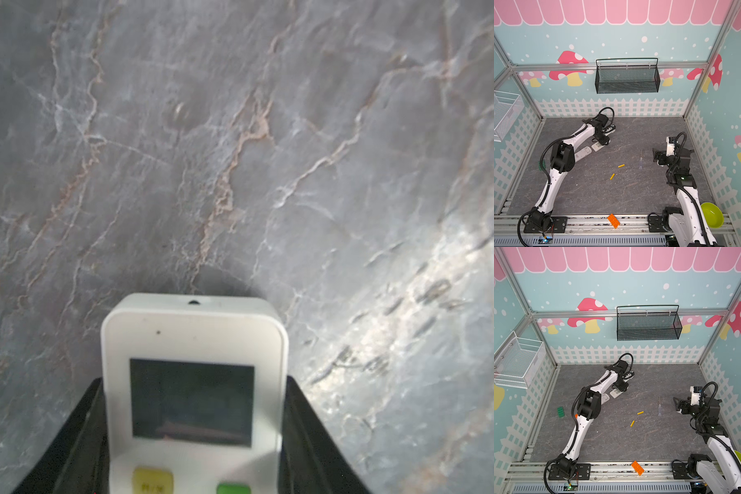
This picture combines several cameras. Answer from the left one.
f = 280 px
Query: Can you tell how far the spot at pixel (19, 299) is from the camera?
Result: 8.7 cm
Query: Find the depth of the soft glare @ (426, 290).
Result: 10.2 cm
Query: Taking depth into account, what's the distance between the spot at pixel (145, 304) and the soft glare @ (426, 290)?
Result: 8.9 cm
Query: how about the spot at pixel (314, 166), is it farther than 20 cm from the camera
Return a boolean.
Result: false
